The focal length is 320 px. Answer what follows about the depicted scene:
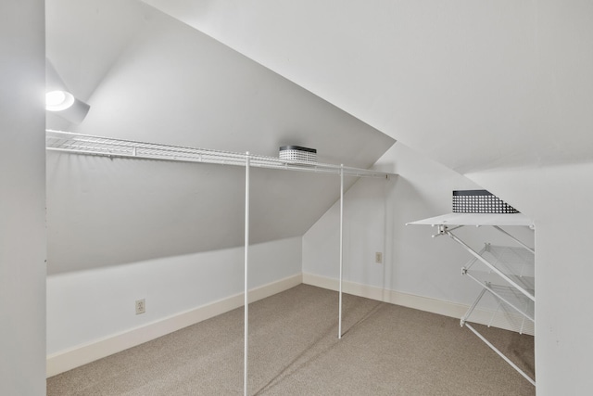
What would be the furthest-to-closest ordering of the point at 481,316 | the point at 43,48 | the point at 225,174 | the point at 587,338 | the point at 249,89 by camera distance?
the point at 481,316
the point at 225,174
the point at 249,89
the point at 587,338
the point at 43,48

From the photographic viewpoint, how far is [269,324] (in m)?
2.79

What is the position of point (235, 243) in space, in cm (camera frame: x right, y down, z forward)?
(-58, 44, 309)

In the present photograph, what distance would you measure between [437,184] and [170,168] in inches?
92.7

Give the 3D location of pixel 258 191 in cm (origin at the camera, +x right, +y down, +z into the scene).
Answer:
(-33, -6, 275)

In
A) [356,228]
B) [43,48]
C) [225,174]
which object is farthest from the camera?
[356,228]

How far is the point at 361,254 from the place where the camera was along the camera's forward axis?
3.56m

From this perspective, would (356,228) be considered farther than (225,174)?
Yes

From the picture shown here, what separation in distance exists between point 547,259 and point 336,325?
1.87 meters

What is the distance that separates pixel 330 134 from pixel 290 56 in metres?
1.54

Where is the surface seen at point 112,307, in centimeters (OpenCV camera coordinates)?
(-130, 78, 228)

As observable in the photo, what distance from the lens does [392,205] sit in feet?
10.9

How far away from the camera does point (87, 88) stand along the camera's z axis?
1.36 meters

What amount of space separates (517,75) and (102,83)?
1.50m

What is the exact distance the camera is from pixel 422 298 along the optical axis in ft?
10.4

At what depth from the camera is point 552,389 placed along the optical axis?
1229 mm

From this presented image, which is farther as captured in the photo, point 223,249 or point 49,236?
point 223,249

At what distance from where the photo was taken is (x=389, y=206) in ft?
11.0

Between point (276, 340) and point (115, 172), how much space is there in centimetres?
166

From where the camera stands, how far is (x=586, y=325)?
3.76 ft

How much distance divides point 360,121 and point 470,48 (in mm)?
1876

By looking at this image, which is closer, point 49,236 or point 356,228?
point 49,236

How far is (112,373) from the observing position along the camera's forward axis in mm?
2012
